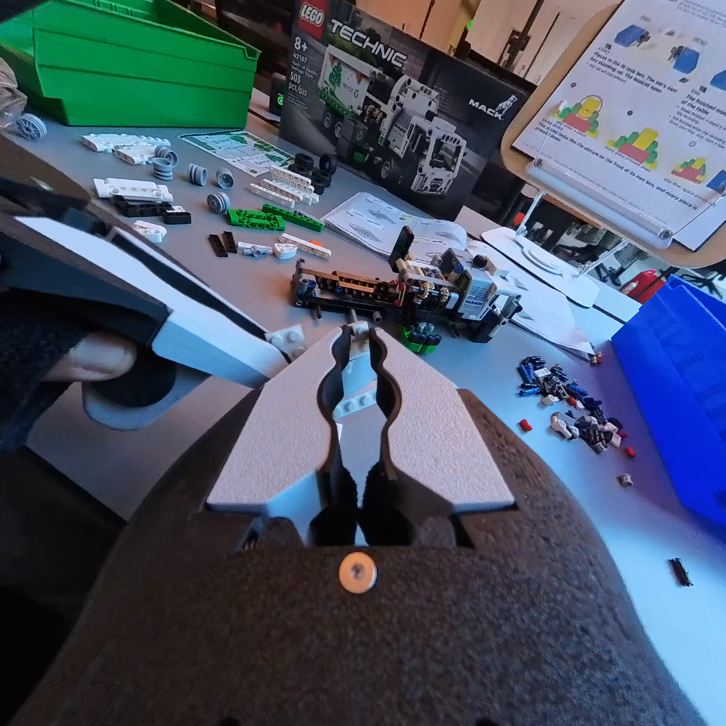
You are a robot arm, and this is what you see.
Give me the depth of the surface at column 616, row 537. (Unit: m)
0.215 meters
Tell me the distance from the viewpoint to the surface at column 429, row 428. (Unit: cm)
8.2 centimeters
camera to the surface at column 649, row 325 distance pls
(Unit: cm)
38.5 centimeters
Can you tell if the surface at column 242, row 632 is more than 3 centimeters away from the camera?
yes
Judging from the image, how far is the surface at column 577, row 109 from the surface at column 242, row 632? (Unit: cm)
64.2 centimeters
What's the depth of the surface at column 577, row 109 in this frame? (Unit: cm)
43.2 centimeters
